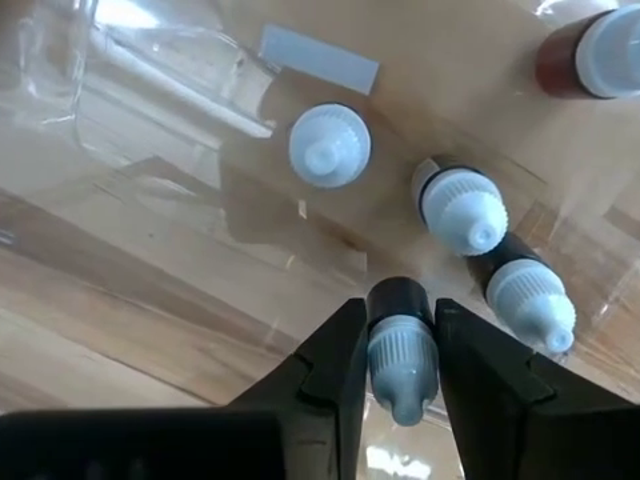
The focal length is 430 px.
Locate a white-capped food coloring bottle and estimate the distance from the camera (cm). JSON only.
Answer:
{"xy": [402, 360], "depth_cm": 8.8}

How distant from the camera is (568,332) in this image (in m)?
0.090

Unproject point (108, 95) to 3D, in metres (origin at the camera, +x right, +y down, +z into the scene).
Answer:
(-0.061, -0.042, 0.133)

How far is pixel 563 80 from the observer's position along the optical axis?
9.8 cm

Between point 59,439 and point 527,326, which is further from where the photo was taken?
point 527,326

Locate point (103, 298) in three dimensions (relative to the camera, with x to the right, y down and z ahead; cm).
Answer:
(-7.4, 2.0, 15.6)

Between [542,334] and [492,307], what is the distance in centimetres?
1.5

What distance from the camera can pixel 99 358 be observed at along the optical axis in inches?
6.50

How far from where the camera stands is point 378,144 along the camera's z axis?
0.127 meters

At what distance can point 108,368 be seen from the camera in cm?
16.6

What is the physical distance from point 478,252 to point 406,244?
5.0cm

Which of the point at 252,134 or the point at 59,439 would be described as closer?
the point at 59,439

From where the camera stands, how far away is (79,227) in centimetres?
14.8

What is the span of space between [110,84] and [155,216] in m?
0.041

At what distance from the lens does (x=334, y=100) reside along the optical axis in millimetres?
124

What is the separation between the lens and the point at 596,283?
0.429 ft

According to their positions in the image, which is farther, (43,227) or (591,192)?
(43,227)
